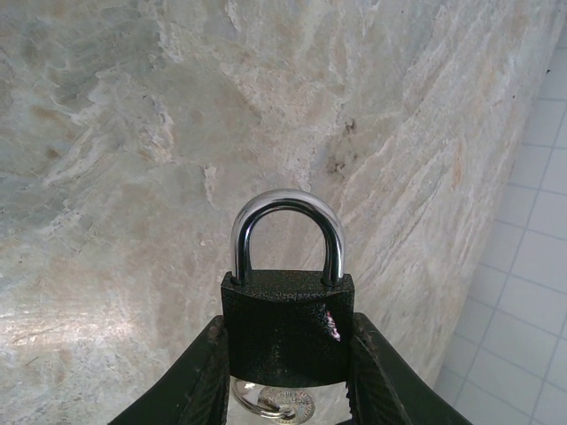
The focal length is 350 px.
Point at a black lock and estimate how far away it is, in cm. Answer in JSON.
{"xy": [288, 318], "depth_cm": 8.5}
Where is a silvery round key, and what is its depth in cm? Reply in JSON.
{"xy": [298, 400], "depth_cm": 9.9}
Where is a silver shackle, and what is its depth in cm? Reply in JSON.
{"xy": [278, 199], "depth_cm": 8.7}
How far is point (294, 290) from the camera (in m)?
0.086
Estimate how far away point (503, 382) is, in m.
0.560
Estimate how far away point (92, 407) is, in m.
0.196
